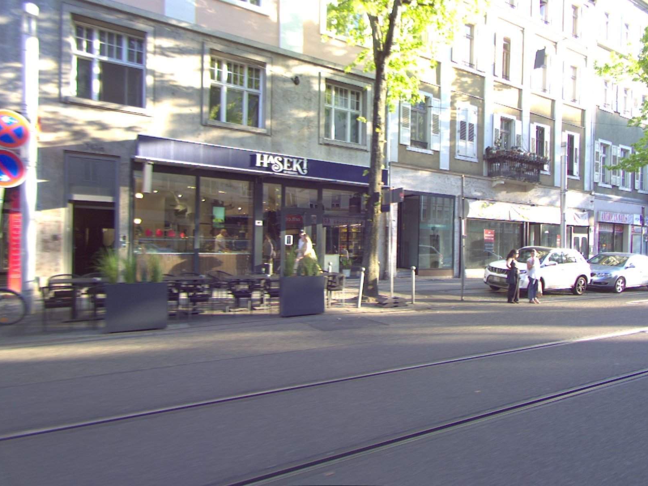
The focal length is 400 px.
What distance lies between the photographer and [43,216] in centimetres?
1075

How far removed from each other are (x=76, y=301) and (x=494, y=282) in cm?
1202

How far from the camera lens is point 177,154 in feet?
37.0

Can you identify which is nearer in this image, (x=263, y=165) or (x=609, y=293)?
(x=263, y=165)

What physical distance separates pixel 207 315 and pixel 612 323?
8.29 metres

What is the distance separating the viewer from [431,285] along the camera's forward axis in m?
13.7

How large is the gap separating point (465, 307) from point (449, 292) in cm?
230

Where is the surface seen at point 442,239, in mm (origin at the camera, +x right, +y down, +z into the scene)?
(5421, -123, 17928)

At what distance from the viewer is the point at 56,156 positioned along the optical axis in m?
10.9

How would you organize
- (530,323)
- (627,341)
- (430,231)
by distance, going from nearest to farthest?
1. (627,341)
2. (530,323)
3. (430,231)

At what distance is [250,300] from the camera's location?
9.97 meters

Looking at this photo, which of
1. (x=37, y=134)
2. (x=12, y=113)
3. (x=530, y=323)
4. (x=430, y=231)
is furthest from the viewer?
(x=430, y=231)

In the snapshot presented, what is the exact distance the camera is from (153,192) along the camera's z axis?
1720 cm

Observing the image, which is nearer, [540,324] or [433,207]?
[540,324]

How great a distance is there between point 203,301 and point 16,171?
14.5 feet

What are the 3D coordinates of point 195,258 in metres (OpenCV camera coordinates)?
(-4.05, 0.49, 12.81)

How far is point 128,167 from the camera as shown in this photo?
11.8 meters

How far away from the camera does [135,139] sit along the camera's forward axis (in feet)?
35.6

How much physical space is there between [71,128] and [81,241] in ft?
35.1

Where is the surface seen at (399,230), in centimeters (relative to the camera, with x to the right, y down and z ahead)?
(337, -52, 1762)

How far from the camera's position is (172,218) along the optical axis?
24.9 meters

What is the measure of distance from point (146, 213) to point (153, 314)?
36.0ft

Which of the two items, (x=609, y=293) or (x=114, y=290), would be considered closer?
(x=114, y=290)
